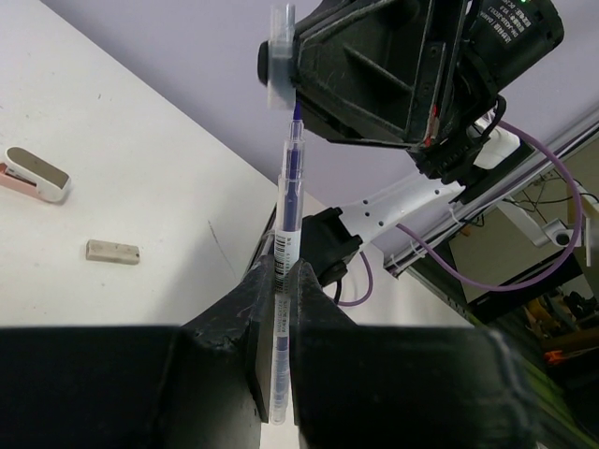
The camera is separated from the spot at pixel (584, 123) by 61 cm.
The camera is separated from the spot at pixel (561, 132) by 63 cm.
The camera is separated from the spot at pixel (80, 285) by 37 cm.
